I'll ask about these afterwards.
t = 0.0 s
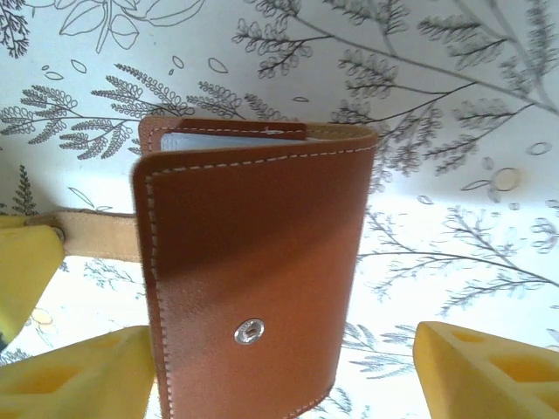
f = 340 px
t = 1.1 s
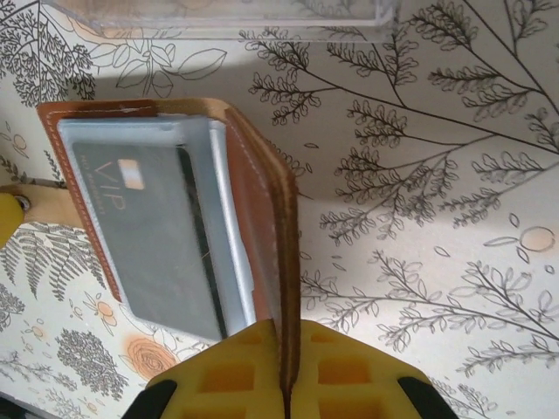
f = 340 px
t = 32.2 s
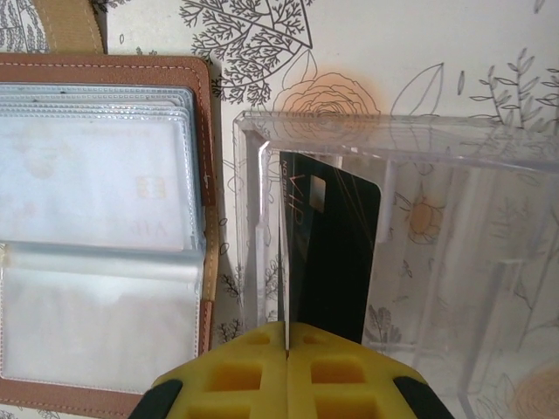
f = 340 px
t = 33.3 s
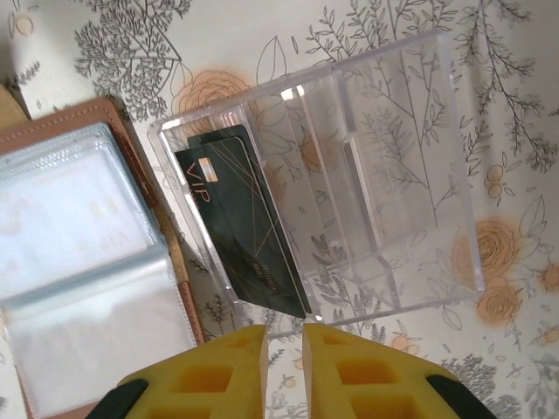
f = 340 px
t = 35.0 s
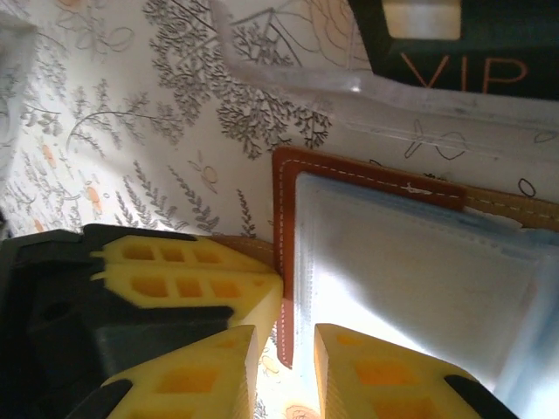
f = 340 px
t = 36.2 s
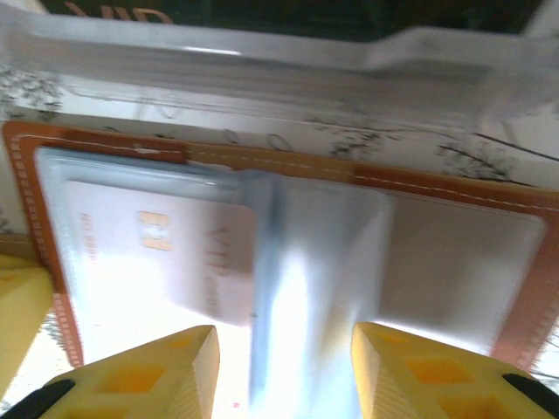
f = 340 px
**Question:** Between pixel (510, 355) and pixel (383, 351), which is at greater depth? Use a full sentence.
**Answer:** Of the two, pixel (510, 355) and pixel (383, 351), the farther is pixel (510, 355).

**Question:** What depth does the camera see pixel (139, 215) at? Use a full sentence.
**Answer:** Measured from the camera, pixel (139, 215) is 10.0 centimetres away.

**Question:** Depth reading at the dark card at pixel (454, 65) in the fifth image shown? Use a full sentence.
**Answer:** The distance between the lens and the dark card at pixel (454, 65) in the fifth image shown is 5.6 centimetres.

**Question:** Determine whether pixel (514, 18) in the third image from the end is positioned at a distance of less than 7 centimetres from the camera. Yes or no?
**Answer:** no

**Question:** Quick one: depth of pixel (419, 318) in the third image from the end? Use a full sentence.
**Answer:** Pixel (419, 318) in the third image from the end is at a depth of 21.5 centimetres.

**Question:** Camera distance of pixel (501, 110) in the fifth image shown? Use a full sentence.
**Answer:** The depth of pixel (501, 110) in the fifth image shown is 7.2 centimetres.

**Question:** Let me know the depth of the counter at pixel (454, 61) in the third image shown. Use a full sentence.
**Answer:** The distance between the lens and the counter at pixel (454, 61) in the third image shown is 11.6 centimetres.

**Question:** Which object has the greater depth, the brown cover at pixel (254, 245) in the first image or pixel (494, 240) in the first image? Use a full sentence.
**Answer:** Of the brown cover at pixel (254, 245) in the first image and pixel (494, 240) in the first image, the camera is farther from pixel (494, 240) in the first image.

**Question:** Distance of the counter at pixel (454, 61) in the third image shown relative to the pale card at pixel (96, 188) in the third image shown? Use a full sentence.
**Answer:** The straight-line distance between the pale card at pixel (96, 188) in the third image shown and the counter at pixel (454, 61) in the third image shown is 14.2 centimetres.

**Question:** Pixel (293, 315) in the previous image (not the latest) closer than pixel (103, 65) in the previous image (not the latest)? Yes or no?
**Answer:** yes

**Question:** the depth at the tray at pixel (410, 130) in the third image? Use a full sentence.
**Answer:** The camera is separated from the tray at pixel (410, 130) in the third image by 12.5 centimetres.

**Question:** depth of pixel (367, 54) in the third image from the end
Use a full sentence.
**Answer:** The estimated depth of pixel (367, 54) in the third image from the end from the camera is 16.4 centimetres.

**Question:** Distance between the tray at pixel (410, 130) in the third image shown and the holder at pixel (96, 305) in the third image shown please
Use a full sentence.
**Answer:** Going straight from the tray at pixel (410, 130) in the third image shown to the holder at pixel (96, 305) in the third image shown covers 15.5 centimetres.

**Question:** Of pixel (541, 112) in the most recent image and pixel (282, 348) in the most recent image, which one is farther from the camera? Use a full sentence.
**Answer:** Of the two, pixel (282, 348) in the most recent image and pixel (541, 112) in the most recent image, the farther is pixel (282, 348) in the most recent image.

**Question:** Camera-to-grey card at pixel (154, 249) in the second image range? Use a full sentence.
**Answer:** The camera is separated from the grey card at pixel (154, 249) in the second image by 13.5 centimetres.

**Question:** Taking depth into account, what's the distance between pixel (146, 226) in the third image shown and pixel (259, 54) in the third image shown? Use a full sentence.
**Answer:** From pixel (146, 226) in the third image shown to pixel (259, 54) in the third image shown it is 8.1 centimetres.

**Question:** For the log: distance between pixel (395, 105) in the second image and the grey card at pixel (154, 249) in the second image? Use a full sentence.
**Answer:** The 3D distance between pixel (395, 105) in the second image and the grey card at pixel (154, 249) in the second image comes to 10.3 centimetres.

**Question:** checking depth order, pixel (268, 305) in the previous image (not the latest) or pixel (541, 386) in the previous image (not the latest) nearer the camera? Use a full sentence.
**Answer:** Depth-wise, of pixel (268, 305) in the previous image (not the latest) and pixel (541, 386) in the previous image (not the latest), the nearer is pixel (541, 386) in the previous image (not the latest).

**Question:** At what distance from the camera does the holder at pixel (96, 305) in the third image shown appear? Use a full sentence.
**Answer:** Measured from the camera, the holder at pixel (96, 305) in the third image shown is 15.5 centimetres away.

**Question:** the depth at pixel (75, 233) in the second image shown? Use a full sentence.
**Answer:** Measured from the camera, pixel (75, 233) in the second image shown is 17.9 centimetres away.

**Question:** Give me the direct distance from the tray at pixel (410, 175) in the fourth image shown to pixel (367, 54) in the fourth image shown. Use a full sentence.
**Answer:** The tray at pixel (410, 175) in the fourth image shown and pixel (367, 54) in the fourth image shown are 6.6 centimetres apart.

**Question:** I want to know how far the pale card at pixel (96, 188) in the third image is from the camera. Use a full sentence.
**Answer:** The pale card at pixel (96, 188) in the third image sits 13.7 centimetres from the camera.

